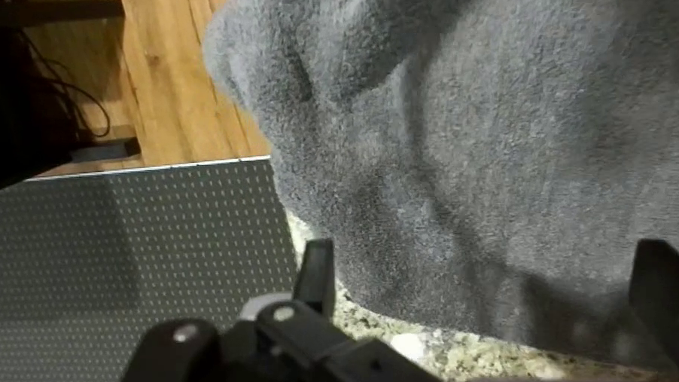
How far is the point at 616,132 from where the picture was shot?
29.1 centimetres

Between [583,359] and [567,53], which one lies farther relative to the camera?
[583,359]

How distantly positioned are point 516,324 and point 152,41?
1.172 m

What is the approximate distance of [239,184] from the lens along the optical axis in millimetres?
1374

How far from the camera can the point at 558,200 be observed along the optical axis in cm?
31.7

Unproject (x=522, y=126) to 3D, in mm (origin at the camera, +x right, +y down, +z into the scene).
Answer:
(102, -36, 303)

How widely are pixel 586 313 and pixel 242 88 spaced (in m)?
0.264

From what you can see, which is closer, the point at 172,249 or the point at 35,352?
the point at 172,249

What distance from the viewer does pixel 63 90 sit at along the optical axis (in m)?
1.417

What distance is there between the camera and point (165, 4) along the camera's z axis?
1.279 metres

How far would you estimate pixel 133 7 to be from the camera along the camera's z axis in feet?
4.267

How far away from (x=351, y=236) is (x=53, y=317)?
159.2 centimetres

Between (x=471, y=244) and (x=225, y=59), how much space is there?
0.194 metres

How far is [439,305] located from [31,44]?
1361 millimetres

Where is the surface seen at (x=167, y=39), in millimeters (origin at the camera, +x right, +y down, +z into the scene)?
(-388, -343, 1305)

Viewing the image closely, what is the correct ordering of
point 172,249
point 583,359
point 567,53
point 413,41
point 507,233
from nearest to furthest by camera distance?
1. point 567,53
2. point 413,41
3. point 507,233
4. point 583,359
5. point 172,249

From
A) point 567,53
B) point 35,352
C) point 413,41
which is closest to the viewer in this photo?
point 567,53

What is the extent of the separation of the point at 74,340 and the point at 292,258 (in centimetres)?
76.0

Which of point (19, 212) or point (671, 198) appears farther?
point (19, 212)

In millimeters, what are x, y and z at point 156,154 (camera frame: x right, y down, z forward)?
(-451, -90, 1414)

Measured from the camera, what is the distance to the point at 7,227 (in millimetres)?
1592

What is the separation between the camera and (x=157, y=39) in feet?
4.300

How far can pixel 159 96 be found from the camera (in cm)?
135.7
